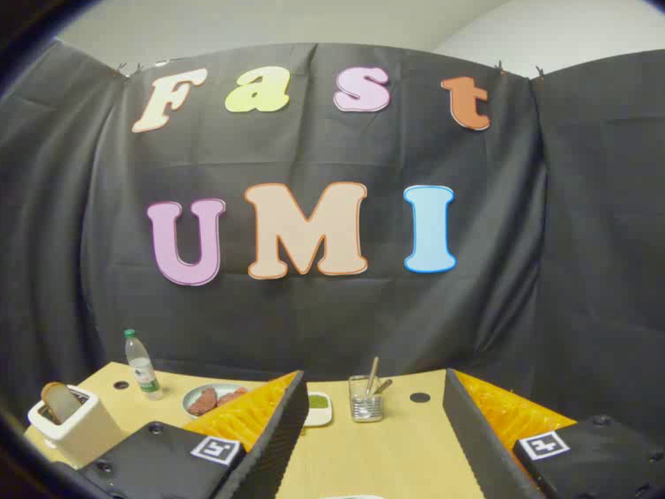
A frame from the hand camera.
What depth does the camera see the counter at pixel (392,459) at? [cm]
Depth: 40.9 centimetres.
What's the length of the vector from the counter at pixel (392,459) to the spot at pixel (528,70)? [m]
1.732 metres
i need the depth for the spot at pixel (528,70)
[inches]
34.3 inches or so.
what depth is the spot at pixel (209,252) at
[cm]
Approximately 85.9 centimetres.
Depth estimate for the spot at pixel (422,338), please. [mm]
Close to 848 millimetres.
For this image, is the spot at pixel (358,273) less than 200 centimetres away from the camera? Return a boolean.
true
